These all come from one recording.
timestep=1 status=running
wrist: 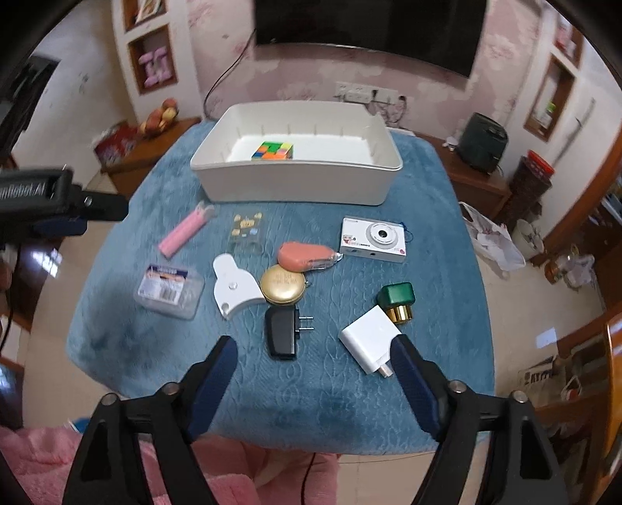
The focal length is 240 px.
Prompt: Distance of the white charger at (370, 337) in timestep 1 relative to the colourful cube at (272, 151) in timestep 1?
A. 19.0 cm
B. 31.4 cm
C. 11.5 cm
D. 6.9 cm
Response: B

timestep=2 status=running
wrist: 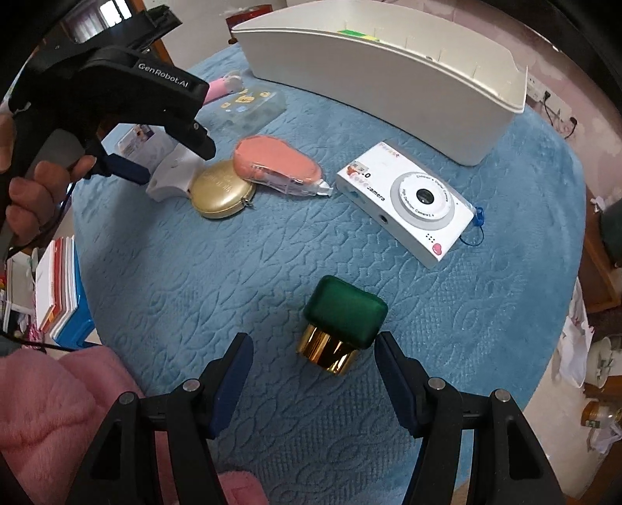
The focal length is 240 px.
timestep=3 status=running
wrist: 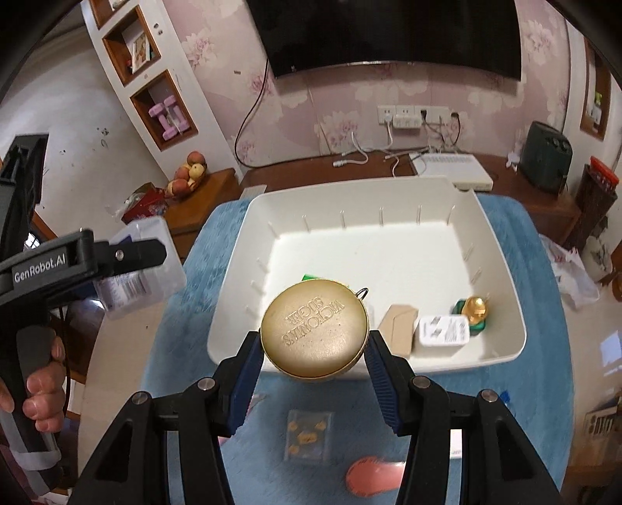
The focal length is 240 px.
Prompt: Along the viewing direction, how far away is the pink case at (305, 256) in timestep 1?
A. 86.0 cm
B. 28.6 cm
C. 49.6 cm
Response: B

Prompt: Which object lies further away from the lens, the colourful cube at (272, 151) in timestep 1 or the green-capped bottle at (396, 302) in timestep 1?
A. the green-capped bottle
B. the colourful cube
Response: B

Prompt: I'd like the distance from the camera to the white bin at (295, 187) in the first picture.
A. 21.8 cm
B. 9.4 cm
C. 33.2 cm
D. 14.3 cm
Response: C

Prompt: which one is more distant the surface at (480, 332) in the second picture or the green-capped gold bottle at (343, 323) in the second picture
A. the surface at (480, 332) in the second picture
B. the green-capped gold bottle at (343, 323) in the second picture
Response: A

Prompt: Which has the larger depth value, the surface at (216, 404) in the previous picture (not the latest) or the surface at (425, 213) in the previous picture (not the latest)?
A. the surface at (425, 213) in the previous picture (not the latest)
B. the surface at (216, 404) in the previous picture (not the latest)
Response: A

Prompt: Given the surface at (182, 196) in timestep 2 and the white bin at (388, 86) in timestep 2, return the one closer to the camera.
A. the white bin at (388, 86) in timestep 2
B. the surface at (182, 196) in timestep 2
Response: A

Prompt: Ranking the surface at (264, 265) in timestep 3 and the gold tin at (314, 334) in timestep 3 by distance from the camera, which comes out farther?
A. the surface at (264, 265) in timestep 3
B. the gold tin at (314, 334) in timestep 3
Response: A

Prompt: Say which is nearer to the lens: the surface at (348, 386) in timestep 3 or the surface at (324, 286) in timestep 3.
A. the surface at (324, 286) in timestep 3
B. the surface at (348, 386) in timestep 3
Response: A

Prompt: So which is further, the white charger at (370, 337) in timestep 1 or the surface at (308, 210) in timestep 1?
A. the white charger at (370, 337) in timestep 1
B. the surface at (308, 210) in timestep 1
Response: B

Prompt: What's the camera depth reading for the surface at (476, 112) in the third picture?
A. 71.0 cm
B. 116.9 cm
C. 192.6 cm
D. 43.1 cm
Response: A

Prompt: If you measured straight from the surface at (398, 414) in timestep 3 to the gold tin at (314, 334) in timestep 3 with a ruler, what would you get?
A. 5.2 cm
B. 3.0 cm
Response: A

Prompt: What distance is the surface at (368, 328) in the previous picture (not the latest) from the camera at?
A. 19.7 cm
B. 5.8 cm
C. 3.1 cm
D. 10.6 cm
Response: D

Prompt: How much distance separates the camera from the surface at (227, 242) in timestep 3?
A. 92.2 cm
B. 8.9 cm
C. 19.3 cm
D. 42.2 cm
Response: D

